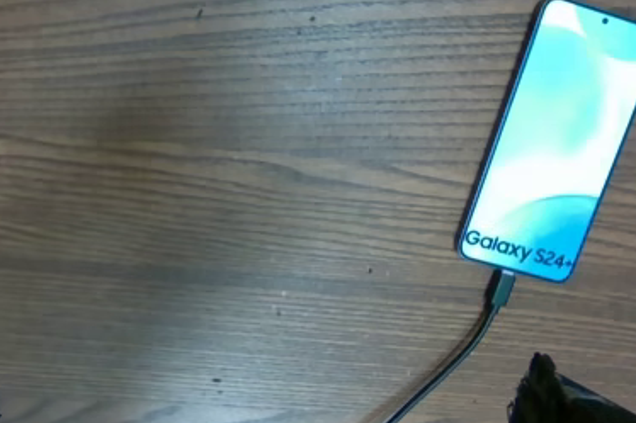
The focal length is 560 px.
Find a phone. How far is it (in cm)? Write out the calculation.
Pixel: (590, 53)
Opposite edges: (514, 271), (605, 13)
Size in pixels = √((605 − 514)² + (271 − 13)²) = 274 px
True size ≈ 15.6 cm
Distance = focal length × true size / size in pixels = 560 × 15.6 / 274 = 31.9 cm
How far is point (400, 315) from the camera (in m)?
0.345
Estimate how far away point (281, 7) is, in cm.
30.6
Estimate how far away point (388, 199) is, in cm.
33.1
